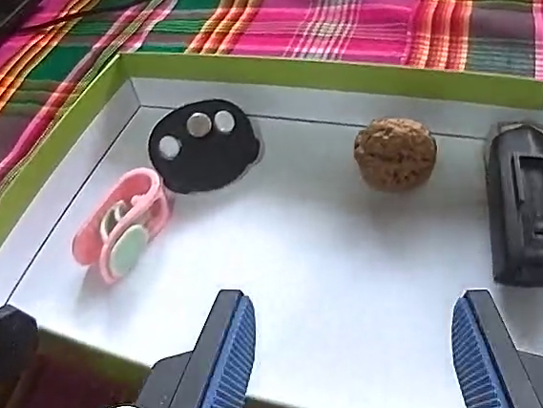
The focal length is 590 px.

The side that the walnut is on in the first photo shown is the right.
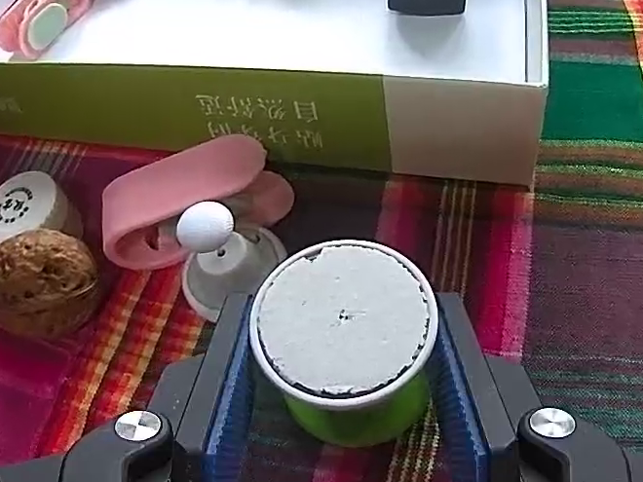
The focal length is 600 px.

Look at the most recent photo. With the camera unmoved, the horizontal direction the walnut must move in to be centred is right.
